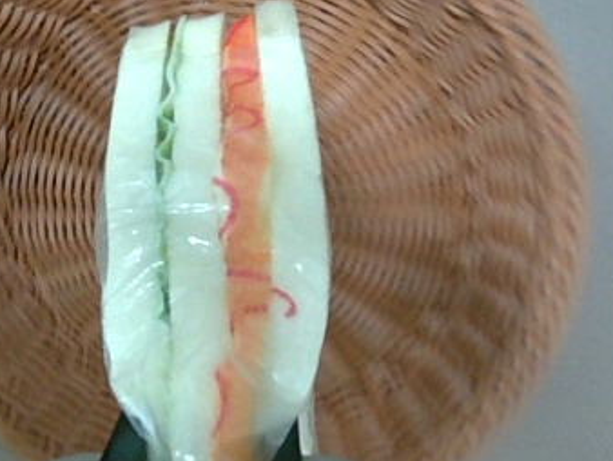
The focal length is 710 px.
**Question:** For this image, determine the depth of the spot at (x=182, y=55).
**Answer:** ~15.7 centimetres

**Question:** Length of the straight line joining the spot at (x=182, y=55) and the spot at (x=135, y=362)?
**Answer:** ~6.9 centimetres

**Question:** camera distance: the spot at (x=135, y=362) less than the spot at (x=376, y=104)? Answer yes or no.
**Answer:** yes

